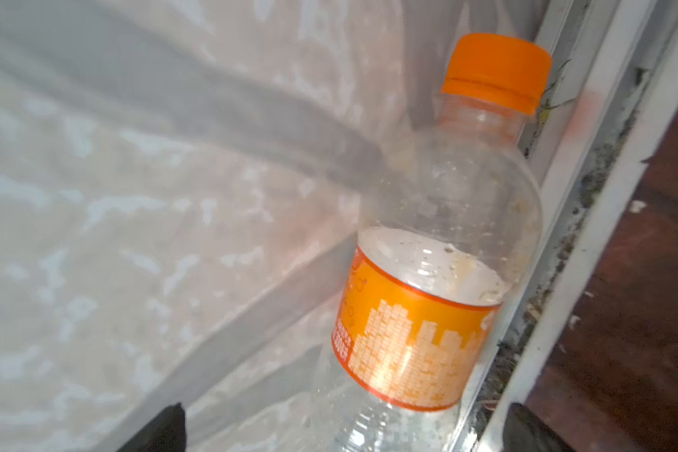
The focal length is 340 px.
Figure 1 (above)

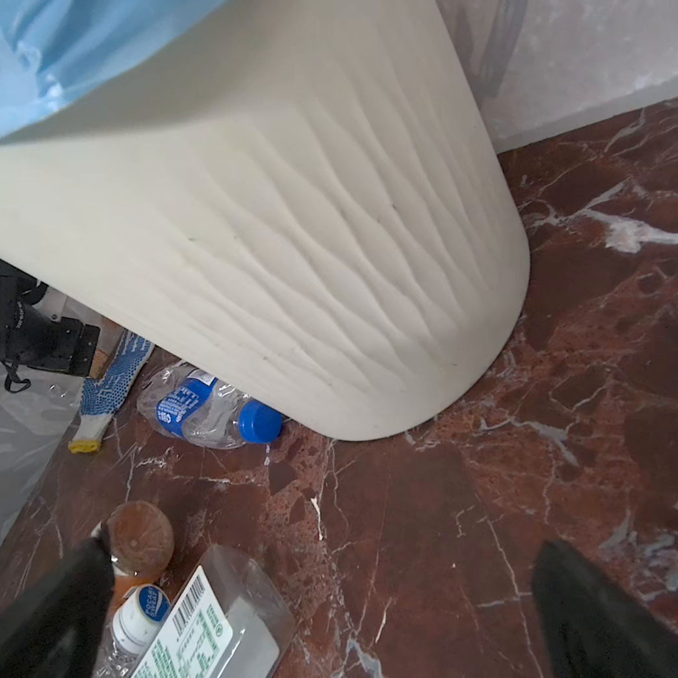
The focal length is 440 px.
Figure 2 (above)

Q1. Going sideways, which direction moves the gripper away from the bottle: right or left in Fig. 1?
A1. Left

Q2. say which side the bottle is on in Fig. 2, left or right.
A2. Left

